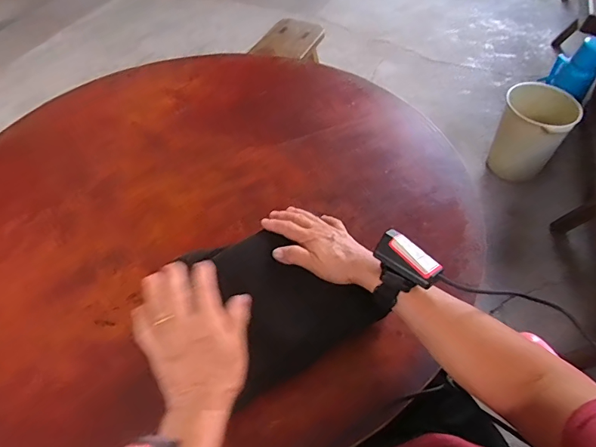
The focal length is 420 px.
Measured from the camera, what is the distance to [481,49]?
5.831 ft

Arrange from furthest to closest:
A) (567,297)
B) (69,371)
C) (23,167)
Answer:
(567,297) → (23,167) → (69,371)

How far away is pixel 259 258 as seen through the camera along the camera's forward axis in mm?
499

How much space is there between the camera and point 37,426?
0.456 metres

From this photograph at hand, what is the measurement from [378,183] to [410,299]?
0.262m

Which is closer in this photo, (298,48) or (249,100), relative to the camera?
(249,100)

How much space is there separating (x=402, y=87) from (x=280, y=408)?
1459 mm

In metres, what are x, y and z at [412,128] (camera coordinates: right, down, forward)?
(0.203, -0.168, 0.733)

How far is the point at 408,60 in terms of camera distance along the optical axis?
1.632 m

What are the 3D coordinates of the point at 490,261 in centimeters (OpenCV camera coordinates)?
(53.9, 10.7, 114.0)

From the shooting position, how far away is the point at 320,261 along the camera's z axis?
48.5cm

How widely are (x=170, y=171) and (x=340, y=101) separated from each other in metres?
0.336

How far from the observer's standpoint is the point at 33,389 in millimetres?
479

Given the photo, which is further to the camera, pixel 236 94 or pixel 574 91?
pixel 574 91

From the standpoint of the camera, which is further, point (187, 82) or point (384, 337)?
point (187, 82)

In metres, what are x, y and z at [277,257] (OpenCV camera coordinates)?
(-0.023, 0.040, 0.505)

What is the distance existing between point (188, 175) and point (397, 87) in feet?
3.954

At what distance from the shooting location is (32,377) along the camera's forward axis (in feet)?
1.603

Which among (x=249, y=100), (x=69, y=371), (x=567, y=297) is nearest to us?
(x=69, y=371)

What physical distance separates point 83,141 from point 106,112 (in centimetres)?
8.1

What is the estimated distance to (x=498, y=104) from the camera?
155.3 cm

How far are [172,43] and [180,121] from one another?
1275 mm

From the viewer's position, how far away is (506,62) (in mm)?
1718
